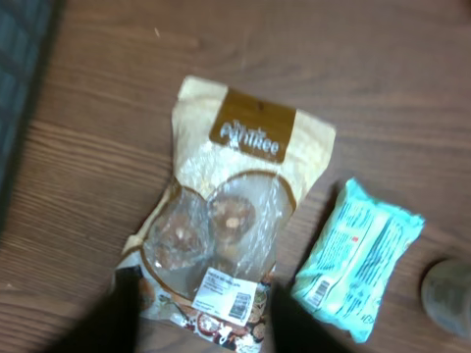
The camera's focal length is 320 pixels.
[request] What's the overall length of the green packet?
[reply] 12.0cm
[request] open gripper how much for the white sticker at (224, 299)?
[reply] 4.6cm
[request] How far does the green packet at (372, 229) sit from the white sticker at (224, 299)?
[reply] 14.2cm
